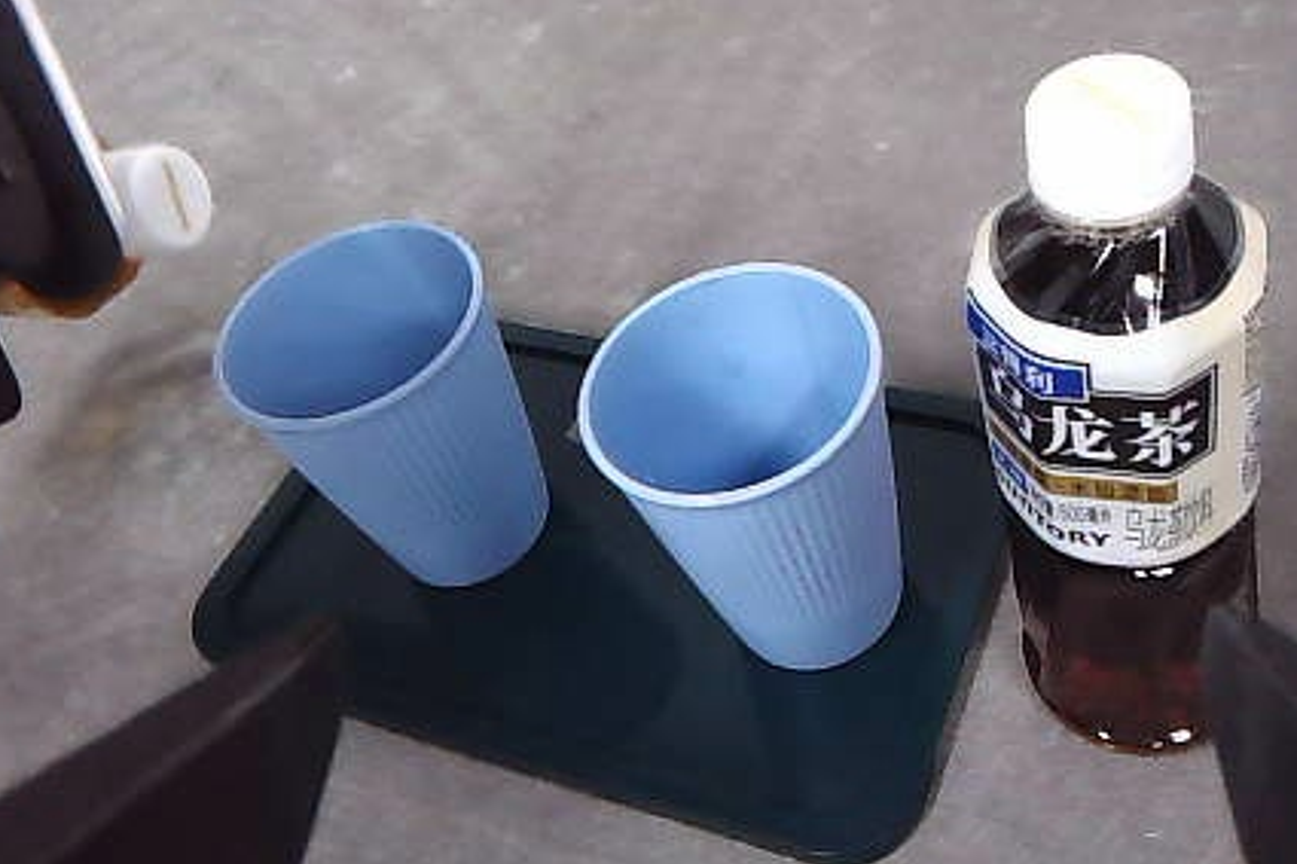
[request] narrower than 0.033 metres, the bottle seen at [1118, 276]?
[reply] No
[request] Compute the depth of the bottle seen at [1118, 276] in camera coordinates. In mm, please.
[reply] 262
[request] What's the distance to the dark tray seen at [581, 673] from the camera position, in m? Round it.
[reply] 0.43
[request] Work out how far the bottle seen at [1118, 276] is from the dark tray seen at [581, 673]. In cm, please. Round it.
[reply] 24
